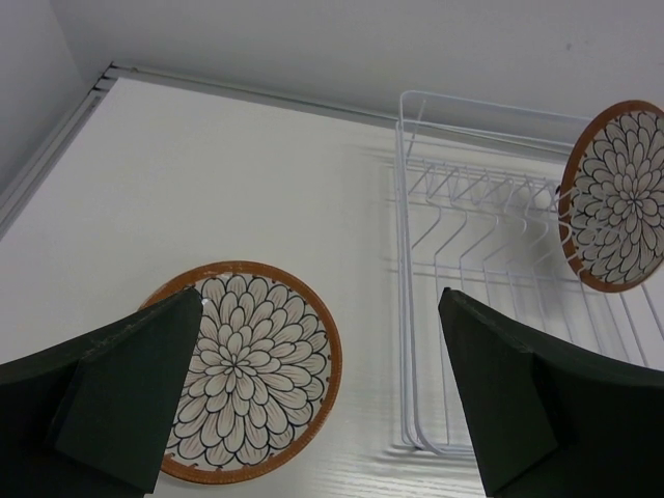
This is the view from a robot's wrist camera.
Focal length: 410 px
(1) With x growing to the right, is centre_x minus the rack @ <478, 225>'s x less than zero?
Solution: yes
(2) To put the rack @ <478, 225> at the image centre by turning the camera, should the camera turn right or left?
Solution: right
